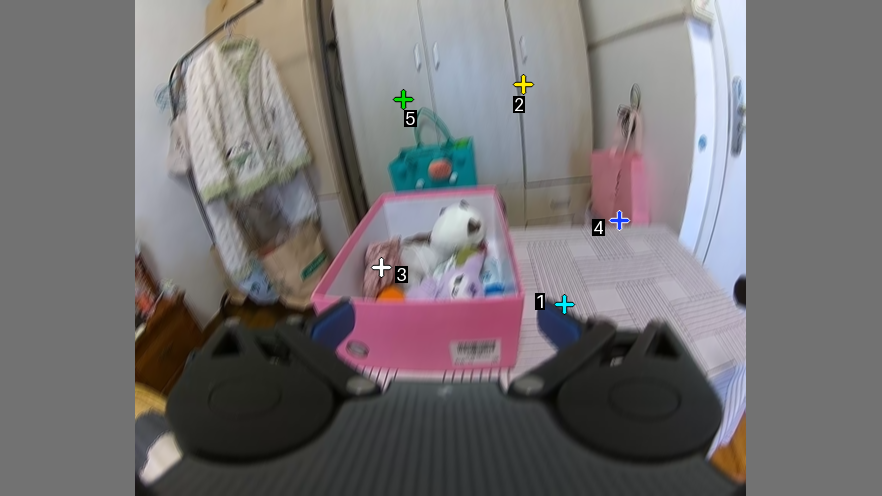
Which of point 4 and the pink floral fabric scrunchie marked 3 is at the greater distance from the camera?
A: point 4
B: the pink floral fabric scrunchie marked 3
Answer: A
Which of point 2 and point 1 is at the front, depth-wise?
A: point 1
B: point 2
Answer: A
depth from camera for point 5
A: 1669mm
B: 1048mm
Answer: B
